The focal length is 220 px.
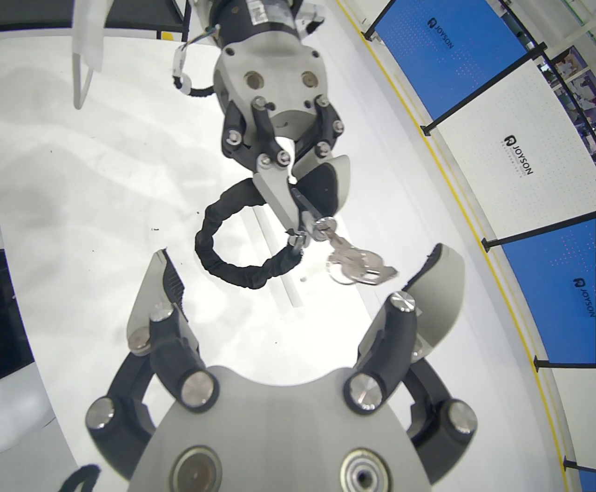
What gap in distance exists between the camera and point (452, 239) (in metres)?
2.087

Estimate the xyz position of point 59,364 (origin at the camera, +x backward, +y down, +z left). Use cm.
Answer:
(-29.6, 18.0, 32.8)

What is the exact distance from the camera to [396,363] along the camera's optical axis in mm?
66

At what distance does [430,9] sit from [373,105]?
46.61 inches

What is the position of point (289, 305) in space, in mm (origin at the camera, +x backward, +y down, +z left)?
(-488, 147, 1)

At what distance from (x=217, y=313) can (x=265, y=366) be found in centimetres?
13.9

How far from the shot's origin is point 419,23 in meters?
2.155

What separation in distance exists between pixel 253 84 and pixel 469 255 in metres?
2.740

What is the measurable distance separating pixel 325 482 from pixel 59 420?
447 mm

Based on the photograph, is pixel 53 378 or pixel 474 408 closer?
pixel 53 378

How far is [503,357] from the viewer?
191.6cm

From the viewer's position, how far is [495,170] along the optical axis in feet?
6.857

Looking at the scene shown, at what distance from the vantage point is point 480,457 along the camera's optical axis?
4.690ft

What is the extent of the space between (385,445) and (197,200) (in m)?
0.478

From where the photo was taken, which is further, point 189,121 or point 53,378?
point 189,121

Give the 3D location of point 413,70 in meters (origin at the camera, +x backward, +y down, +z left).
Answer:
(-2.383, -1.896, -1.404)

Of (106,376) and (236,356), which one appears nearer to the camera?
(106,376)

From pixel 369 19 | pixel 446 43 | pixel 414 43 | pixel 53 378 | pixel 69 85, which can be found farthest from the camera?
pixel 369 19

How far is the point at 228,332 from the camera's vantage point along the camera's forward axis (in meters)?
0.416

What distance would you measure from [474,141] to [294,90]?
2.903 meters

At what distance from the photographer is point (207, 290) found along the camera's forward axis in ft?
1.378

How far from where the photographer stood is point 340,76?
6.649 ft

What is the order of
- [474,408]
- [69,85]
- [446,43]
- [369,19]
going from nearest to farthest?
[69,85] → [474,408] → [446,43] → [369,19]
